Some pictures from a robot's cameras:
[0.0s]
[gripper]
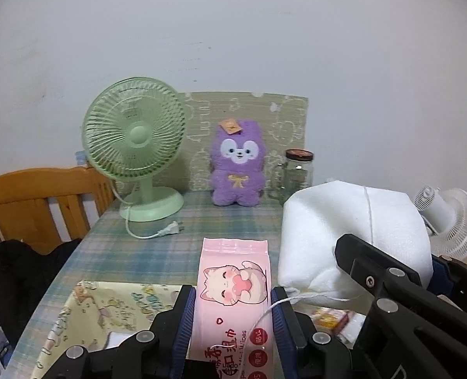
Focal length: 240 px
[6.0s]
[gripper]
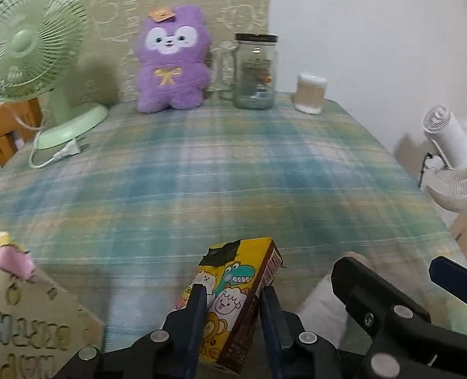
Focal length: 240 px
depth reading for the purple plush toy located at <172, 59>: 36.3 cm
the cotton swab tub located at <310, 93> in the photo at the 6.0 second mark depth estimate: 40.1 cm
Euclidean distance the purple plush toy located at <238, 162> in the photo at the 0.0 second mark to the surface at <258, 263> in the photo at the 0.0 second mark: 46.2 cm
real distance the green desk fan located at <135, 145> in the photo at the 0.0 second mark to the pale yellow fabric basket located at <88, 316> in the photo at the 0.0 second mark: 31.8 cm
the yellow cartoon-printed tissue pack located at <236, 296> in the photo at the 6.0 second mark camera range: 10.8 cm
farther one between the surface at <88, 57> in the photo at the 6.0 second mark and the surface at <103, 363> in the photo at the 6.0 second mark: The surface at <88, 57> in the photo at the 6.0 second mark
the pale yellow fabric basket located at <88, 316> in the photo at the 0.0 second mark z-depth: 20.6 cm
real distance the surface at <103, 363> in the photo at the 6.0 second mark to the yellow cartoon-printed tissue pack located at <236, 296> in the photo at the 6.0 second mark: 7.0 cm
